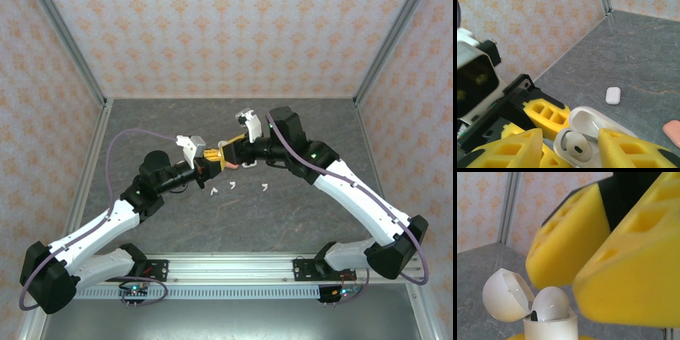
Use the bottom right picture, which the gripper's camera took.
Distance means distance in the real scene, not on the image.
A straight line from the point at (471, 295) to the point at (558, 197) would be 45.6 centimeters long.
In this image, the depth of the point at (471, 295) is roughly 51.8 centimeters.
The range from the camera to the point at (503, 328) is 45.7 centimeters.
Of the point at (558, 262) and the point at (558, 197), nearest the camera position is the point at (558, 262).
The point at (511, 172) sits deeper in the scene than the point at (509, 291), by 71.0 centimeters.
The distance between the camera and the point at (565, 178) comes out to 73.2 centimeters.
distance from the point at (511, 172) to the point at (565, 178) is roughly 21.5 centimeters
